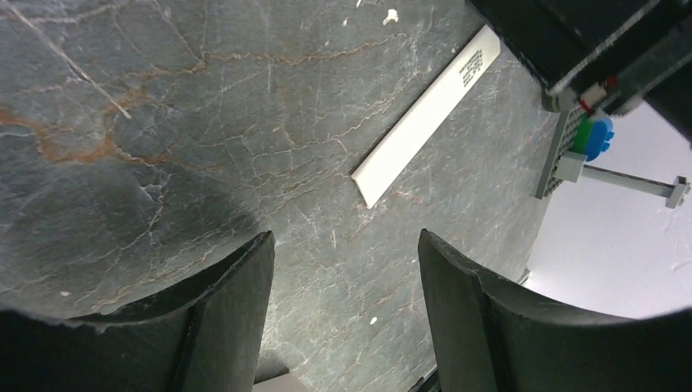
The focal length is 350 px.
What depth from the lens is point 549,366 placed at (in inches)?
2.17

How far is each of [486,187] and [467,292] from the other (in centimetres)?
27.6

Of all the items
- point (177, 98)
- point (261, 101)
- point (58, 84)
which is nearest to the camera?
point (58, 84)

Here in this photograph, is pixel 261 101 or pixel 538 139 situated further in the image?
pixel 538 139

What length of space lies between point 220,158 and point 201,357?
73 mm

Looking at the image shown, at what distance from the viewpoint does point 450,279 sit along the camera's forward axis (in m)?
0.103

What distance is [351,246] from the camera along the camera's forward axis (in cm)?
20.8

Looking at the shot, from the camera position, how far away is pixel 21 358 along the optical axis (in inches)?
1.49

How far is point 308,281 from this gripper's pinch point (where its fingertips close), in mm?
53

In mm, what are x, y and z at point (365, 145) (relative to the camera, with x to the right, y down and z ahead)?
(7, -26, 184)

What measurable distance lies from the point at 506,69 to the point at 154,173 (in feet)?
0.878

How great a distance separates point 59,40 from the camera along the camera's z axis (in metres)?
0.085

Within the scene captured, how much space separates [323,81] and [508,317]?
11.7 centimetres

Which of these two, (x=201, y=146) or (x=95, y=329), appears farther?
(x=201, y=146)

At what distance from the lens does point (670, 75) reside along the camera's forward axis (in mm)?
157

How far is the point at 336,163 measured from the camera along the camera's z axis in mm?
174

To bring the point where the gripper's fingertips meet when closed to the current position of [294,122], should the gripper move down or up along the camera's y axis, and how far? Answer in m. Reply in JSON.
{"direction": "up", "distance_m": 0.050}

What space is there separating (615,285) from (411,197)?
0.550 m

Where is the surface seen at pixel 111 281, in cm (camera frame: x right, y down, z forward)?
(-7.9, 2.8, 11.4)

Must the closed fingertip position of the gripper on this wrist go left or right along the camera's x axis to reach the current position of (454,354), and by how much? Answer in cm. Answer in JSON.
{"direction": "right", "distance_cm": 3.2}

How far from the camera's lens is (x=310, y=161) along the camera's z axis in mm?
160

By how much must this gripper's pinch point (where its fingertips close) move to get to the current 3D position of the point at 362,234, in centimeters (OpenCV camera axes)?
(0.9, 0.4, 6.3)

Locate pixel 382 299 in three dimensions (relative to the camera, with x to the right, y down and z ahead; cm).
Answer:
(2.3, 7.7, 26.2)

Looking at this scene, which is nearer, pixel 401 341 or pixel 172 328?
pixel 172 328

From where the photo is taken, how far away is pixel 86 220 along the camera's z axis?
0.103 m

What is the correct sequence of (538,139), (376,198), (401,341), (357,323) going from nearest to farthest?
(376,198) → (357,323) → (401,341) → (538,139)

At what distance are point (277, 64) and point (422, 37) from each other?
0.094 metres
